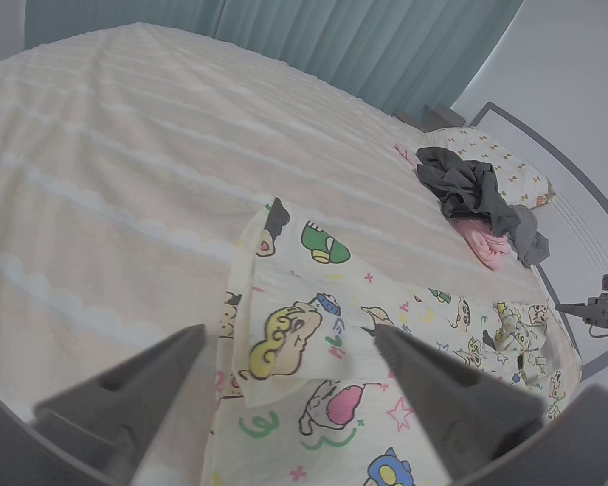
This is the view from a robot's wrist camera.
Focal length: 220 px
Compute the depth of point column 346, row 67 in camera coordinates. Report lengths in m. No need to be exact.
1.09
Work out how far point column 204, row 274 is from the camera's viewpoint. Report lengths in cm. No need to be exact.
15
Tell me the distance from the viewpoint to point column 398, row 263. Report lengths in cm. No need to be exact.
26
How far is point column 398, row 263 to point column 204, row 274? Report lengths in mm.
218
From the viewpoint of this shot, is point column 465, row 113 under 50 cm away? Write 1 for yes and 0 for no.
0
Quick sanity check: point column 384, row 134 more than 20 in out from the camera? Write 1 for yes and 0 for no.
1
